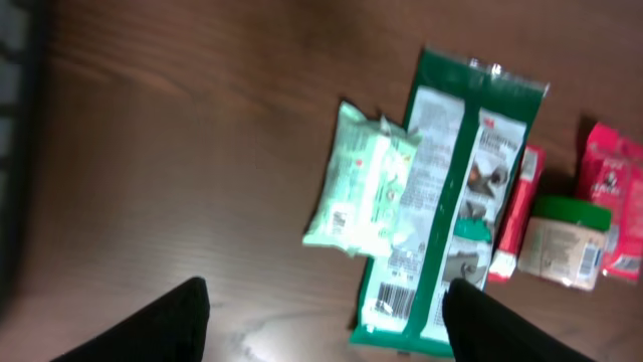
<question>If the jar were nudged slightly leftward in the image, would it get farther sideways from the package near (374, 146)?
Options: no | yes</question>
<answer>no</answer>
<question>If the frame stays fixed, which way must the picture move to put the jar in the centre, left or right?
Options: right | left</question>
<answer>left</answer>
<question>For a loop over y counting down from height-1 in top-left-origin pixel coordinates, which is reached first, the package or the jar?
Options: the jar | the package</question>
<answer>the jar</answer>
